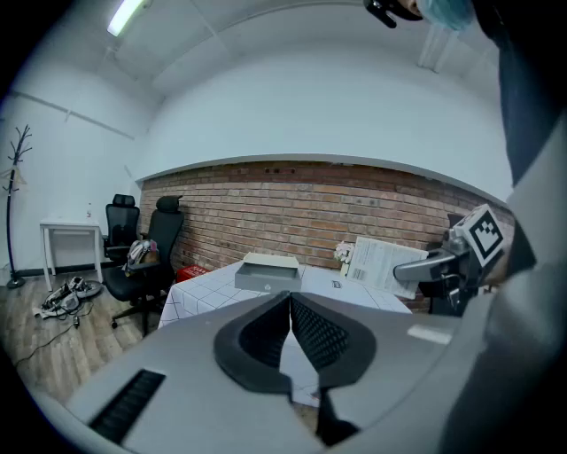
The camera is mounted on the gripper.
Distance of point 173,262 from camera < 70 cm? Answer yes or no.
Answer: No.
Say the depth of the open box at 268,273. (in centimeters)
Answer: 57.1
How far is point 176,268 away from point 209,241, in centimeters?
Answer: 63.6
